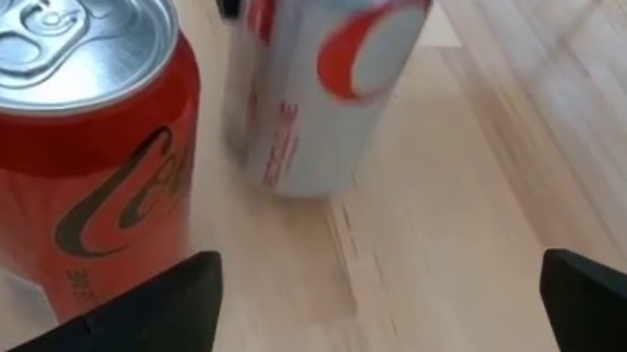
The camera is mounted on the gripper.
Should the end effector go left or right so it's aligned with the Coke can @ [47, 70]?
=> Left, I think.
